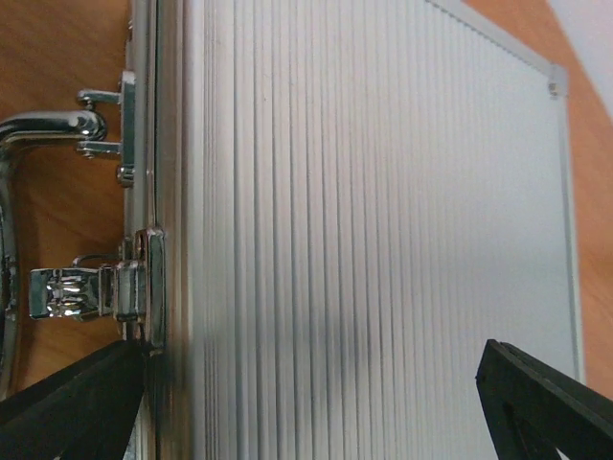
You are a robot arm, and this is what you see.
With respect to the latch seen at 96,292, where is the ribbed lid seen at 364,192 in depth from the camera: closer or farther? Farther.
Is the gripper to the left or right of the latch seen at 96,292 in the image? Right.
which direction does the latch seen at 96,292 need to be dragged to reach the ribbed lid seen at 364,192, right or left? Right.
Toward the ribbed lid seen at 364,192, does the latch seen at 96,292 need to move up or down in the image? Up.
